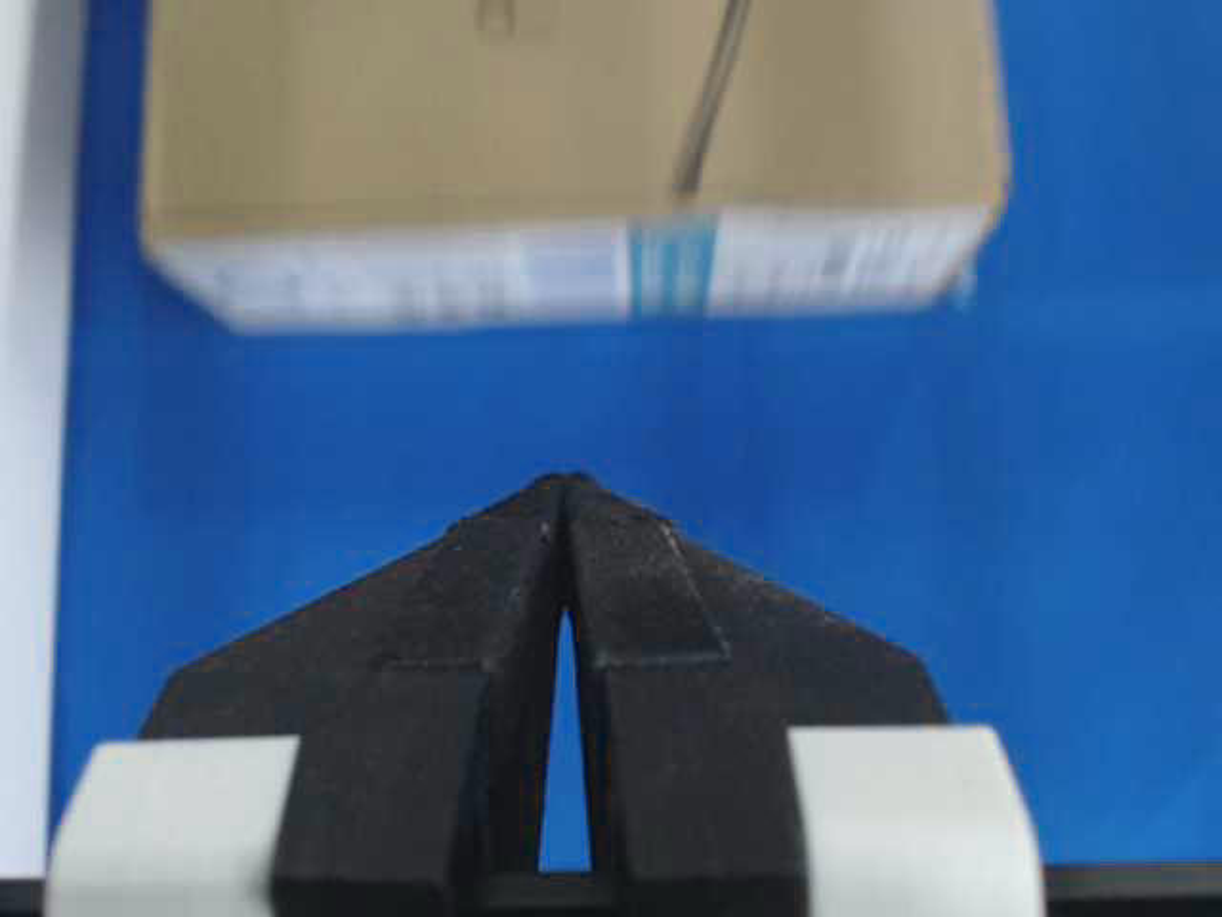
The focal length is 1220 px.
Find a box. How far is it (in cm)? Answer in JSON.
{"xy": [571, 113], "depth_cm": 28.6}
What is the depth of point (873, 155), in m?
0.283
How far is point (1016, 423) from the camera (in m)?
0.334
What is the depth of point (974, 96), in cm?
28.5
